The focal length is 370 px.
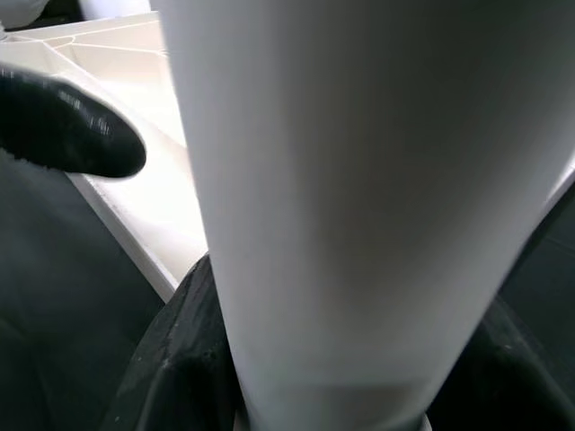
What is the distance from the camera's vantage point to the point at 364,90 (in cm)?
4.2

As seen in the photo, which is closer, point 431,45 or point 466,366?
point 431,45

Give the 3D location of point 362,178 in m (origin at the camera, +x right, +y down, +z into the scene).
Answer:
(0.010, -0.004, 0.048)

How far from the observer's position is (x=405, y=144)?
44 millimetres

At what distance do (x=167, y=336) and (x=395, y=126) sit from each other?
48 mm

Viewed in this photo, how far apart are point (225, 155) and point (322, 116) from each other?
0.051 ft

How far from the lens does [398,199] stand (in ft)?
0.16

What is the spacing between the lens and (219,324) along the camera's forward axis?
62 mm

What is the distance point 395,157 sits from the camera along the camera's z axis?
0.04m

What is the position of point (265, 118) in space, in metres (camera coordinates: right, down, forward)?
(-0.003, -0.012, 0.047)

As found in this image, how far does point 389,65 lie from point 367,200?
0.02 metres

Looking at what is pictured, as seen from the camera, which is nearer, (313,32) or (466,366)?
(313,32)

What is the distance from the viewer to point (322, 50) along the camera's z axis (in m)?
0.04

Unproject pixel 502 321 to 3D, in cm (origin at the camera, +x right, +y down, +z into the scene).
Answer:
(3.7, 1.9, 6.2)

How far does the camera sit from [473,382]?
6.0 centimetres

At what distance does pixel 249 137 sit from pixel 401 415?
5.0 cm

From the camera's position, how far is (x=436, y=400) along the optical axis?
0.06m

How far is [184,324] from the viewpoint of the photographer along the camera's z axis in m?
0.06

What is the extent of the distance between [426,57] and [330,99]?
0.01m
